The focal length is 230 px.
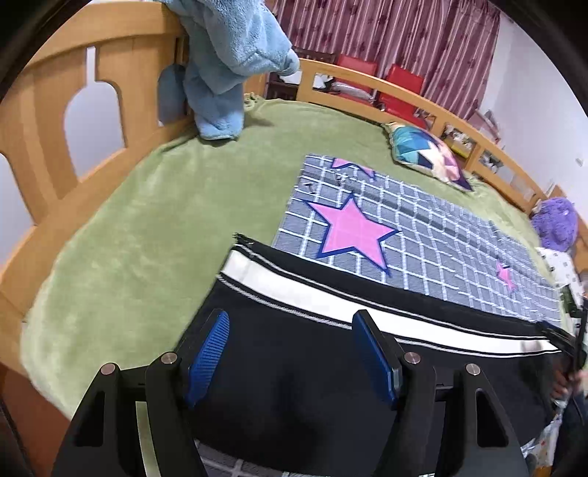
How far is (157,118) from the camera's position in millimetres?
393

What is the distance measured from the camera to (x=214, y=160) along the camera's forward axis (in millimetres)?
447

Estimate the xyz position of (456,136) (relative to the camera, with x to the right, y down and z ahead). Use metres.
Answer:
(1.378, -0.987, 1.294)

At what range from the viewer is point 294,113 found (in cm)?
78.3

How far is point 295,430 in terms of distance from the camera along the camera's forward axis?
160 mm

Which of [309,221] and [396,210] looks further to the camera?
[396,210]

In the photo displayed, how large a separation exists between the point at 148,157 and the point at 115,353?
0.409 metres

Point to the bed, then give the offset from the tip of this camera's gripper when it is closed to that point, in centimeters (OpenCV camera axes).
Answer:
(147, 220), offset (-22.1, -8.9, 16.8)

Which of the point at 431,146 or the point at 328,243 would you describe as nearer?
the point at 328,243

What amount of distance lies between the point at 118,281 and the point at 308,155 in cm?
49.6

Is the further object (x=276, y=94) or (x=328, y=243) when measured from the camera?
(x=276, y=94)

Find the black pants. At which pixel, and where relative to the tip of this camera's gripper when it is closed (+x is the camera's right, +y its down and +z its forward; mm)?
[331,382], offset (41, 91, 68)

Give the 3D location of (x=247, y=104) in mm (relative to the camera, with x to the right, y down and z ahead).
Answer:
(-180, -633, 785)

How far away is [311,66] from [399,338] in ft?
3.471

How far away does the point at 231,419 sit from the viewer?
0.157 metres

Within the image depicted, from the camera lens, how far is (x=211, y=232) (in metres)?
0.313

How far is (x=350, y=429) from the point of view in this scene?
16.5cm

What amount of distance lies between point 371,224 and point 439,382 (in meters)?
0.358

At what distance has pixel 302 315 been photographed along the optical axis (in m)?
0.239
